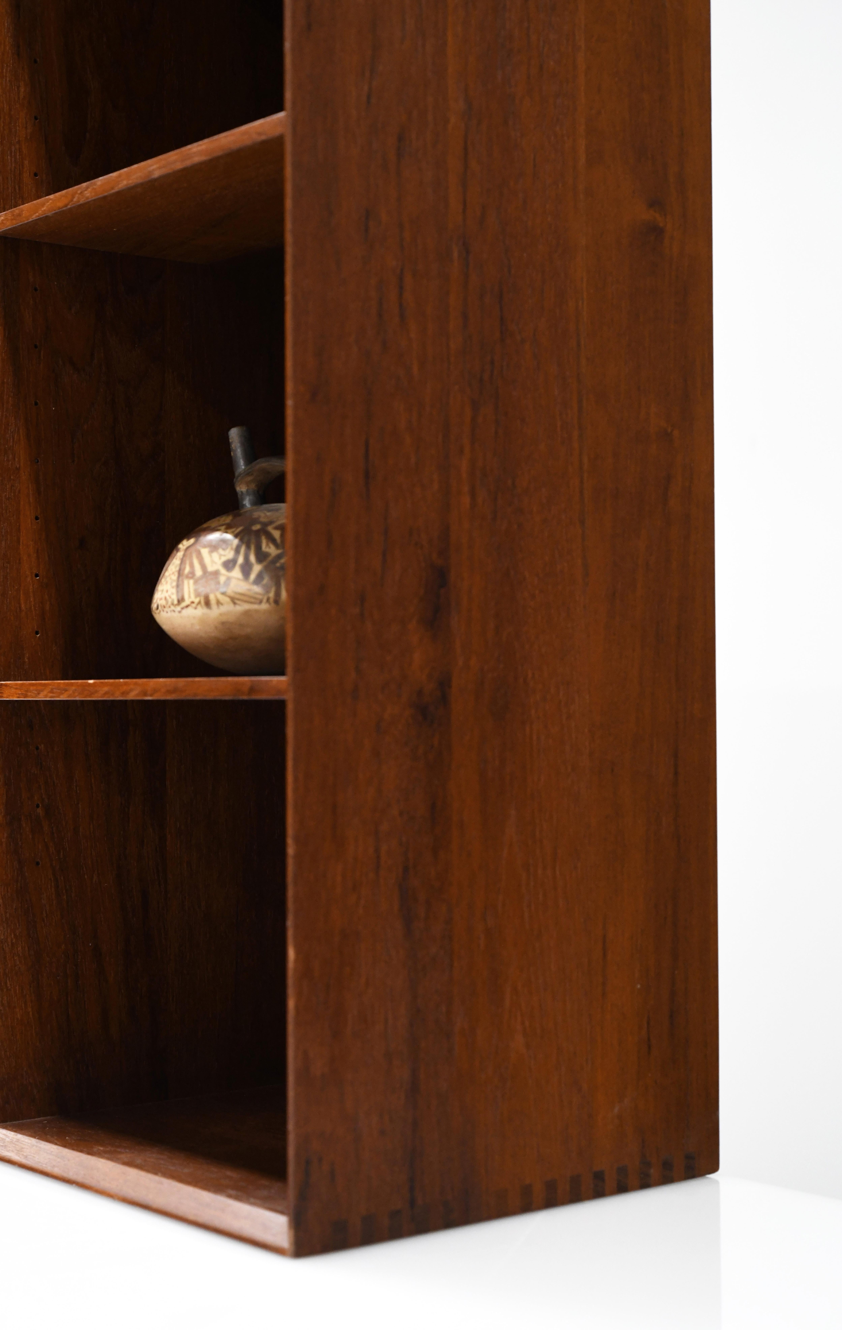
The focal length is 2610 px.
**Question:** At what distance from the camera does the ceramic vessel appear?
A) 1.6 m B) 0.8 m
**Answer:** A

